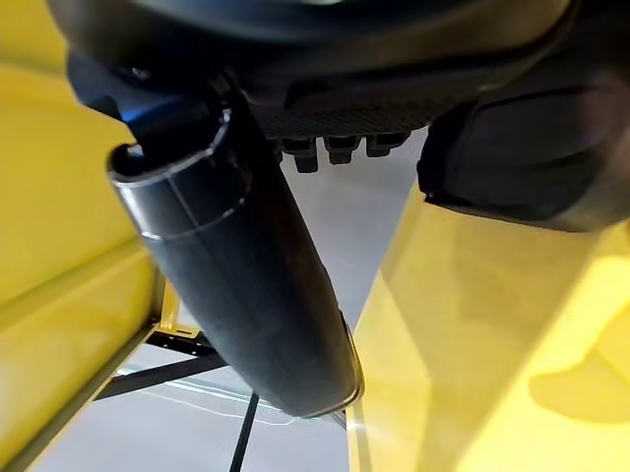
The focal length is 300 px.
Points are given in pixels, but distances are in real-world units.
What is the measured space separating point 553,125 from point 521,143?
27 mm

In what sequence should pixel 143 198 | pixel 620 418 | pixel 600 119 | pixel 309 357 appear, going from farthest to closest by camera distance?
pixel 620 418 > pixel 600 119 > pixel 309 357 > pixel 143 198

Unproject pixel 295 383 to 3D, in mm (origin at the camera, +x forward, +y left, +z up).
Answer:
(74, 5, -35)

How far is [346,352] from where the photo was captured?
8.1 cm

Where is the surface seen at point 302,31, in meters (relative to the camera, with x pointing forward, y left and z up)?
(0.048, 0.002, 0.034)

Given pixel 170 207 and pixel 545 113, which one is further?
pixel 545 113

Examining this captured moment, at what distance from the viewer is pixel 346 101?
61 millimetres

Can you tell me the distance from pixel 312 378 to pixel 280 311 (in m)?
0.024

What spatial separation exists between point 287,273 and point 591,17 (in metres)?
0.103

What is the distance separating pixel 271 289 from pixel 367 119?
0.046 meters

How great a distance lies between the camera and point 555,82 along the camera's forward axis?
9.5cm

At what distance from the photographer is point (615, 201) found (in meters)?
0.086

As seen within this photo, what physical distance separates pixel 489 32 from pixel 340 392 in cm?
8.4

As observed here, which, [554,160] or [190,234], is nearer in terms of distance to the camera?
[190,234]

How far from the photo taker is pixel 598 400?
14.3 cm

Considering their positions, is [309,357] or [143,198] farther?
[309,357]

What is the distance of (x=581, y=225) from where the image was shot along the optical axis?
3.83 inches

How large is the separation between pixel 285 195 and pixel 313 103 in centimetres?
2.0

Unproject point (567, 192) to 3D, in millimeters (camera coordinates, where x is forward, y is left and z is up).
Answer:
(83, -70, 14)

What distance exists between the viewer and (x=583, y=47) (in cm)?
8.4

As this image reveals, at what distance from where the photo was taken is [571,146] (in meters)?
0.082

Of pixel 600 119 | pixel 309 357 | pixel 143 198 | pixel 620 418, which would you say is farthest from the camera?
pixel 620 418

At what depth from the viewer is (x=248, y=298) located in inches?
2.37
